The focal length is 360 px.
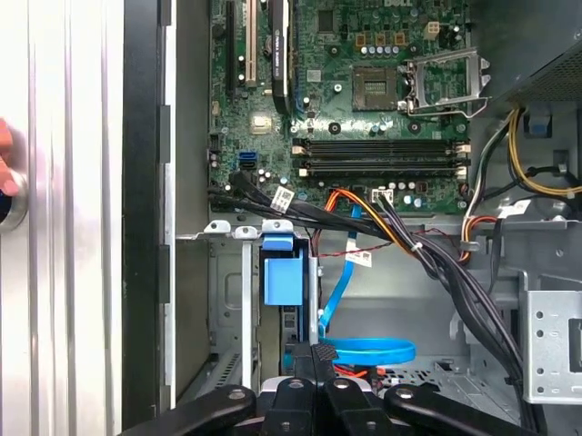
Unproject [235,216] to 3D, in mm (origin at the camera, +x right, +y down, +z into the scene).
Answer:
(-52, -5, 356)

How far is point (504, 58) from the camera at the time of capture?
288 millimetres

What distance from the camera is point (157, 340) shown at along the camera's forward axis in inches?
7.53

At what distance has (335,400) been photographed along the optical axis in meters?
0.11

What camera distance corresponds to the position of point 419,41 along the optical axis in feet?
1.12

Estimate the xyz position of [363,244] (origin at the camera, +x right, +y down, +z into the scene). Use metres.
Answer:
(0.067, 0.020, 0.323)

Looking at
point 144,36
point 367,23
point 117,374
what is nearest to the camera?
point 144,36

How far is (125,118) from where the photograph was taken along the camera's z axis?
191 millimetres

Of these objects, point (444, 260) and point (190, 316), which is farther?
point (190, 316)

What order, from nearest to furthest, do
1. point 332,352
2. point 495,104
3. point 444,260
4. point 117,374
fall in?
1. point 332,352
2. point 444,260
3. point 495,104
4. point 117,374

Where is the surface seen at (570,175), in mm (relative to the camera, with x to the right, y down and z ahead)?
(267, -44, 338)

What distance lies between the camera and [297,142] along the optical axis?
1.086 feet

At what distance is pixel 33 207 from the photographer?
377 mm

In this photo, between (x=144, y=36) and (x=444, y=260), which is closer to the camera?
(x=144, y=36)

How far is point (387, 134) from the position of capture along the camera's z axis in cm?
34.1

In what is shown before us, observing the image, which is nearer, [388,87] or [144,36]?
[144,36]

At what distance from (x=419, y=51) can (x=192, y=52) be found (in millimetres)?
211

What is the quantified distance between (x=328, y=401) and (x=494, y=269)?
0.21m

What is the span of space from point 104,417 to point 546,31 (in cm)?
51.0

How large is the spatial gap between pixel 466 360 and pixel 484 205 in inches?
5.97

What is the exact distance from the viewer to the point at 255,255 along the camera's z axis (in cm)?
21.5

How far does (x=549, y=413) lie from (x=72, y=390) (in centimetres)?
42.0

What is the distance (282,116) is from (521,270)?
0.24 m
